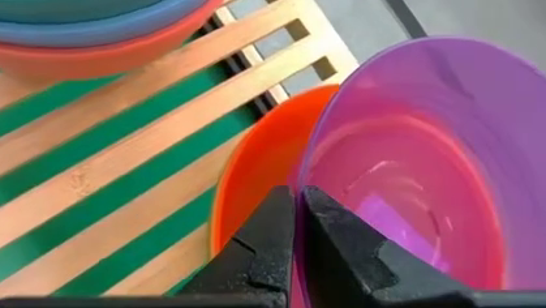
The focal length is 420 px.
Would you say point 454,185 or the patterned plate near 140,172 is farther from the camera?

I can't find the patterned plate in this picture.

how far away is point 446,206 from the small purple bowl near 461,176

0.013 m or so.

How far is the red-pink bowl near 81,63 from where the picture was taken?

I'd say 0.134 m.

